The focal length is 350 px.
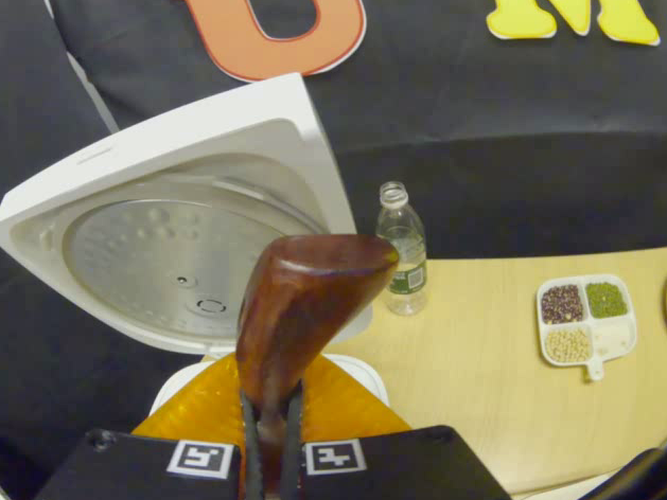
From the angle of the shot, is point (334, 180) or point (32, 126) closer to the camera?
point (334, 180)

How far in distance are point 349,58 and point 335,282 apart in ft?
1.59

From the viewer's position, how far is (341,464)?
66 mm

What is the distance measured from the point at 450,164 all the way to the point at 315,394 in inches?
19.78

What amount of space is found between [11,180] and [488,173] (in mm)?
845

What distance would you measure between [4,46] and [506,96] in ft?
2.84

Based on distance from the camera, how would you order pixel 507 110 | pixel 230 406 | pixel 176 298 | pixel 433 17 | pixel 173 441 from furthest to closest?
pixel 507 110 → pixel 433 17 → pixel 176 298 → pixel 230 406 → pixel 173 441

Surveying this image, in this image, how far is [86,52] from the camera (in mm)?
427

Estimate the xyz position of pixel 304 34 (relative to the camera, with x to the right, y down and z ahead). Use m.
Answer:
(-0.026, -0.360, 0.411)

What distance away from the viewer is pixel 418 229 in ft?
1.30

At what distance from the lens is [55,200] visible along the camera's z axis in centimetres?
12.5

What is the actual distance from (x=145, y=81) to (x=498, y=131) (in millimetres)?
617

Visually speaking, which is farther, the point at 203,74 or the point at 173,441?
the point at 203,74

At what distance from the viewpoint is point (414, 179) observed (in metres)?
0.55

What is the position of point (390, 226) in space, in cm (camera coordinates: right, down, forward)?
(6.7, -3.0, 39.4)

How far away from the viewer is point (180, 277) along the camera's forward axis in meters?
0.20

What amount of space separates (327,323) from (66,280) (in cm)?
20.7

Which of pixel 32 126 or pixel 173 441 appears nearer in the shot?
pixel 173 441

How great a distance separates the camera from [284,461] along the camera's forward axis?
7.2 cm

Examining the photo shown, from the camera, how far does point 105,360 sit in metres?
0.63

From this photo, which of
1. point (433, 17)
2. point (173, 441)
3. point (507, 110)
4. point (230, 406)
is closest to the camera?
point (173, 441)

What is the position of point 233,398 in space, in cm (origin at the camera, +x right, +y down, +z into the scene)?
(-3.0, 5.7, 10.1)

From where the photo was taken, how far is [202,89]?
485mm
